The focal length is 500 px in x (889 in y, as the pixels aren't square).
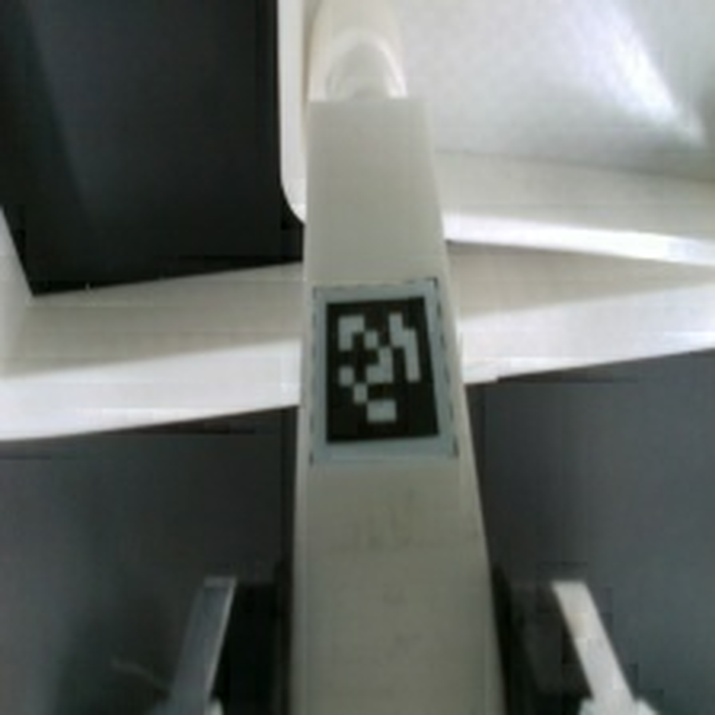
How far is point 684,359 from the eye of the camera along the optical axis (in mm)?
253

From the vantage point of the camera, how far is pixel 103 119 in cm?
19.6

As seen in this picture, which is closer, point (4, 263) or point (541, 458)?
point (4, 263)

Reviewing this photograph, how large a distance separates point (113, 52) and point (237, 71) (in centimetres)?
4.5

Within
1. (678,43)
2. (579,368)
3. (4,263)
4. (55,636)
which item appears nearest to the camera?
(678,43)

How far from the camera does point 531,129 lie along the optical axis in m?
0.201

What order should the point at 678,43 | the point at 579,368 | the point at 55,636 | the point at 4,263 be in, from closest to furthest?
the point at 678,43, the point at 4,263, the point at 579,368, the point at 55,636

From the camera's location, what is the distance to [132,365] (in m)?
0.206

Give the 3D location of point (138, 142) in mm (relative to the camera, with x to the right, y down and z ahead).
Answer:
(-88, -47, 200)

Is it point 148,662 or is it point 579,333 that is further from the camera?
point 148,662

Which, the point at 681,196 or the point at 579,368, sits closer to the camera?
the point at 681,196

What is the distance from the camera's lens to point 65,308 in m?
0.222

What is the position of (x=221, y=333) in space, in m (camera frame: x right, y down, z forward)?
(-0.059, -0.004, 0.210)

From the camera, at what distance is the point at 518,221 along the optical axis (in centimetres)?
20.1

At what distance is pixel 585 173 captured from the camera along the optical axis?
206mm

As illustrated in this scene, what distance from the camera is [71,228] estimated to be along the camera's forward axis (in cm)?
21.3

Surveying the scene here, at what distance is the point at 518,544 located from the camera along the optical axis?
1.002ft

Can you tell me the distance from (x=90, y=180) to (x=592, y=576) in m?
0.305

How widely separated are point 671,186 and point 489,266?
0.248ft

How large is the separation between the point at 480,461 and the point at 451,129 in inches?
4.59

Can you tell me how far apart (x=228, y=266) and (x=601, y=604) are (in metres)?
0.270

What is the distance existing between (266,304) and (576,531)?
204 mm

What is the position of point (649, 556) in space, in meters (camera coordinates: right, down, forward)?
(0.180, 0.072, 0.317)
